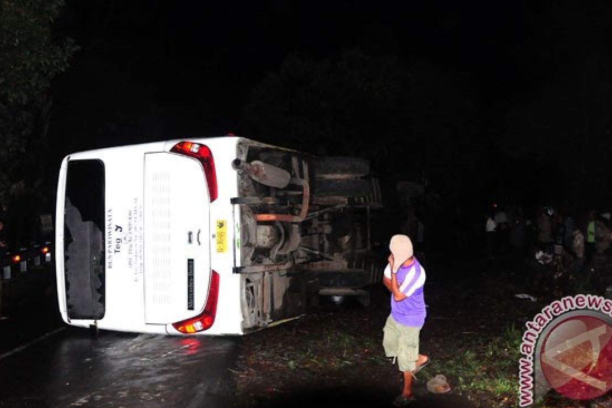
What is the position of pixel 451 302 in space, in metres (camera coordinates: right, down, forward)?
(2.80, 1.91, 11.99)

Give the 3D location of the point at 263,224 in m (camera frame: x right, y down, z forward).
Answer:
(-0.54, 0.26, 7.89)

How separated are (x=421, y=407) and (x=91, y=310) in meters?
4.23

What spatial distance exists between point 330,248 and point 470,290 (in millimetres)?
4555

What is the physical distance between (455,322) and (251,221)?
429cm

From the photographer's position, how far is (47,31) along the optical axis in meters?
11.7

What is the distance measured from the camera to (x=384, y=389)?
21.4 feet

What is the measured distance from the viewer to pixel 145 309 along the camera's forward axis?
737cm

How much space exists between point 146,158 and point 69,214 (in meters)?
1.42

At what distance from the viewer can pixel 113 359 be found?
801 centimetres

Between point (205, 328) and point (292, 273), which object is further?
point (292, 273)

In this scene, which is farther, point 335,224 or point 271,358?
point 335,224

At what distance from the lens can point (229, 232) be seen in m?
7.14

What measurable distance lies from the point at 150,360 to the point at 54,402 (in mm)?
1679

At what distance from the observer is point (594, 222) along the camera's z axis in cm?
1441

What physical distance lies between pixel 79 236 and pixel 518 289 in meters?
8.94

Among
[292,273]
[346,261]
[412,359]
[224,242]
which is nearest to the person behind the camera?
[412,359]

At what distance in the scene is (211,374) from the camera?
284 inches

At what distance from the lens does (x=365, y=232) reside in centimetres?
1166

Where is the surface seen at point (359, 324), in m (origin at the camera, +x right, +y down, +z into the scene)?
(0.85, 1.92, 9.93)

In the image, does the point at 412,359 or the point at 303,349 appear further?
the point at 303,349

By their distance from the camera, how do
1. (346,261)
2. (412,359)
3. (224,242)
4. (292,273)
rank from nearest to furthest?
1. (412,359)
2. (224,242)
3. (292,273)
4. (346,261)

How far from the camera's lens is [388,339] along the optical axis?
624 cm
